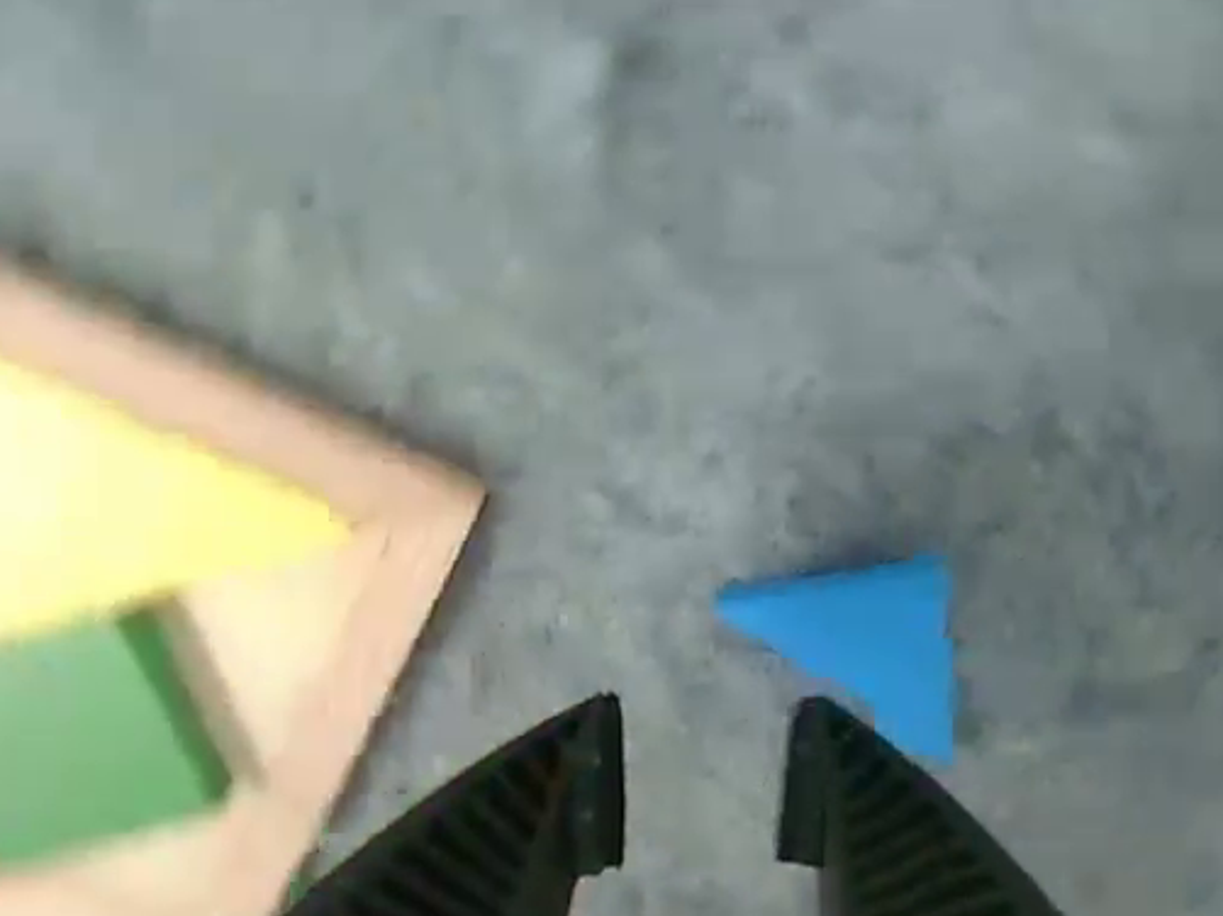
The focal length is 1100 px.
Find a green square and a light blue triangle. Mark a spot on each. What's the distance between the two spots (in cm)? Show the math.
Green square: pixel (64, 741), depth ≈ 16.2 cm
Light blue triangle: pixel (861, 632), depth ≈ 17.2 cm
Offset across the image ≈ 11.9 cm
Depth offset = 17.2 - 16.2 = 1.0 cm
Straight-line distance = sqrt(offset across the image^2 + depth offset^2) = sqrt(11.9^2 + 1.0^2) = 11.9 cm
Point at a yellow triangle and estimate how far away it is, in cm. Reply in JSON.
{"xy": [54, 510], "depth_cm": 15.5}
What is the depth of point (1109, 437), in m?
0.174
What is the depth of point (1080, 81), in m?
0.157
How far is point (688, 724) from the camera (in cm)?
18.3
